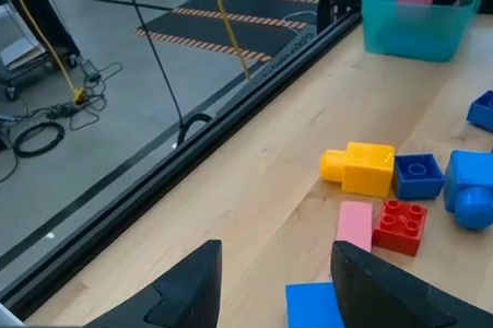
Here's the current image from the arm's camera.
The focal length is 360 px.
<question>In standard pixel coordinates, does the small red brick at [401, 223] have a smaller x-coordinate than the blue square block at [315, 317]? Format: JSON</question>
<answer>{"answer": "no"}</answer>
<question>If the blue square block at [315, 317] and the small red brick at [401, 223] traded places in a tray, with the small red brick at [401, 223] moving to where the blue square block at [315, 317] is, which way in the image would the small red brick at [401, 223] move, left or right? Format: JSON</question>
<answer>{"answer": "left"}</answer>
